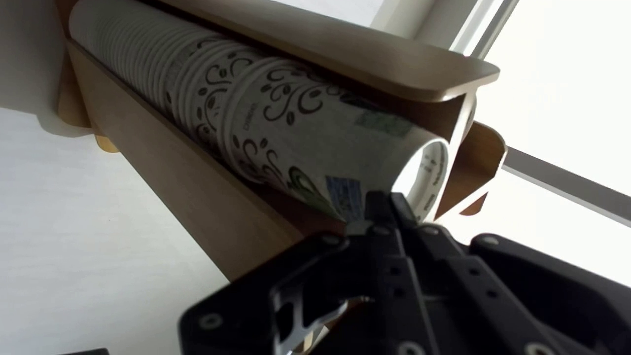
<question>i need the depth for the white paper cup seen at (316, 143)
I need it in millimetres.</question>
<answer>About 193 millimetres from the camera.</answer>
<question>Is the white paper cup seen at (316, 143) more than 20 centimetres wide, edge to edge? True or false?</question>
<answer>False.</answer>
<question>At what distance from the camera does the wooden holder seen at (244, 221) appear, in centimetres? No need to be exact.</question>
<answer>Looks like 22 centimetres.</answer>
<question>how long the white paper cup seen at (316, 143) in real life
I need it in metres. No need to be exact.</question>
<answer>Best guess, 0.14 metres.</answer>
